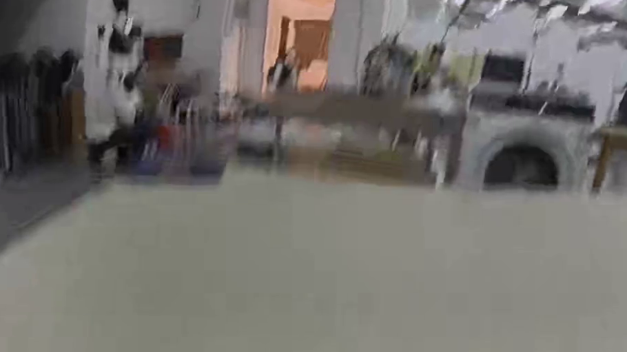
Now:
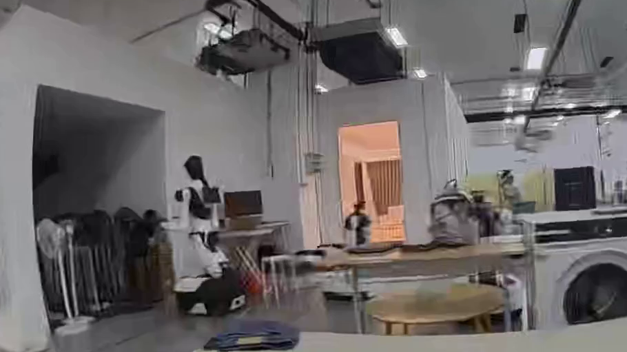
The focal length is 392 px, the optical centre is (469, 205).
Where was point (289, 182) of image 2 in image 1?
[213, 27]
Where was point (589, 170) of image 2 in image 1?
[520, 62]
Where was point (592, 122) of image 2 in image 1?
[532, 16]
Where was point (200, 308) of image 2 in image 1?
[112, 155]
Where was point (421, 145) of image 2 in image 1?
[356, 5]
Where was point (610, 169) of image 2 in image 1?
[539, 67]
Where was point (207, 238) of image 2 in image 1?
[124, 80]
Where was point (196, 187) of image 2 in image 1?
[119, 23]
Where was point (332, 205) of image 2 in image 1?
[254, 55]
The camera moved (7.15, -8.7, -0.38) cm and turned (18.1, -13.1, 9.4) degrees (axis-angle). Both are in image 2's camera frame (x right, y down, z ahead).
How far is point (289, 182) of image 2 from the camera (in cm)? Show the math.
Same point in image 1: (213, 27)
Lens distortion: too large to triangulate
Depth by eye ≈ 601.0 cm
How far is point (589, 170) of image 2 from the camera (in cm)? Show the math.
Same point in image 1: (520, 62)
Lens distortion: too large to triangulate
Depth by eye ≈ 834.0 cm
